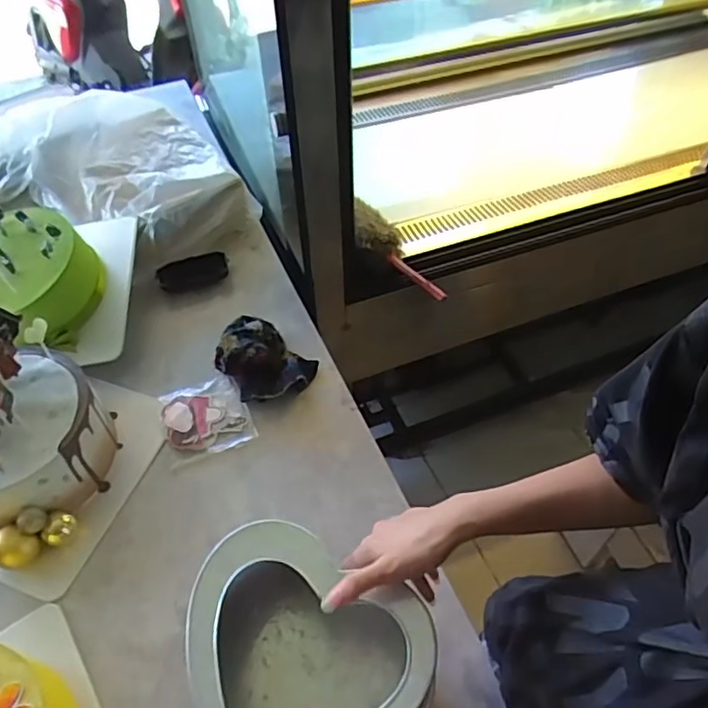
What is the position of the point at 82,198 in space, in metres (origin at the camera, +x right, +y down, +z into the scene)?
(-0.459, -0.262, 0.990)

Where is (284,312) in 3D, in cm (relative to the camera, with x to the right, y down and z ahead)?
(-10.6, -6.3, 89.0)

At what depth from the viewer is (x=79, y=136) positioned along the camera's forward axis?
3.288 ft

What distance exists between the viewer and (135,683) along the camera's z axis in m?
0.580

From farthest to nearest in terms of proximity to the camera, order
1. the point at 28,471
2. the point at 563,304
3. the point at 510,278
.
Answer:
the point at 563,304
the point at 510,278
the point at 28,471

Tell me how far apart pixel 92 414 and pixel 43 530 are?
0.437 feet

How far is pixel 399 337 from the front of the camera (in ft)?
3.476

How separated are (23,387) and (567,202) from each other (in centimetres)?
97.1

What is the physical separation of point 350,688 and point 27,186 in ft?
3.083

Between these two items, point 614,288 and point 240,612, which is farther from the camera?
point 614,288

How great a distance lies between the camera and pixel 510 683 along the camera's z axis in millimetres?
492

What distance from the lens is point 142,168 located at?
99.6 cm

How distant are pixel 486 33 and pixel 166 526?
6.441ft

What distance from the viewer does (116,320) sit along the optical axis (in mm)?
836

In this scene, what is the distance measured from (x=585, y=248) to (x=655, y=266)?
0.246m

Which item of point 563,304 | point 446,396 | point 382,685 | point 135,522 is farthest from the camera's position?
point 446,396

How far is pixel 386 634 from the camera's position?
0.529 meters

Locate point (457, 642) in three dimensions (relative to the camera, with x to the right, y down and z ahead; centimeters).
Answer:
(10.6, 29.4, 59.7)

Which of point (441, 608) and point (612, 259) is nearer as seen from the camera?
point (441, 608)

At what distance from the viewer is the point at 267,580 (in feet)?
1.819

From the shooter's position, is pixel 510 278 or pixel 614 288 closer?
pixel 510 278

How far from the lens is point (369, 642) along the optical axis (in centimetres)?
52.4

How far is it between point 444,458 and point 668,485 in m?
1.154
